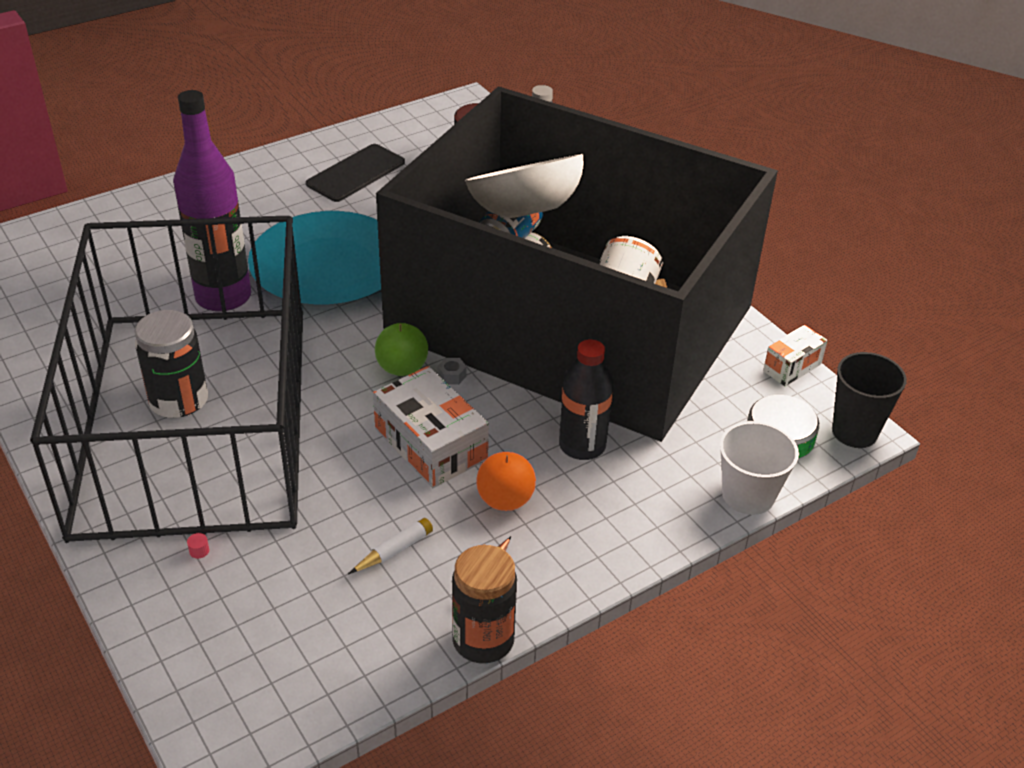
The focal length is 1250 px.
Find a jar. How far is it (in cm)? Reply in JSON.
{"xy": [484, 604], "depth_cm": 119.8}
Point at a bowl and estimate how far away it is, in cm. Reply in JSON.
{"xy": [527, 187], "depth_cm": 153.2}
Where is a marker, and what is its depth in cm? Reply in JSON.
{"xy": [395, 544], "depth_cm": 135.9}
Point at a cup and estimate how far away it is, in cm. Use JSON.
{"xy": [860, 409], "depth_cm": 146.0}
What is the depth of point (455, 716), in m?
2.246
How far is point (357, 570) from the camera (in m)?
1.340
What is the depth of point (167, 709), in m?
1.220
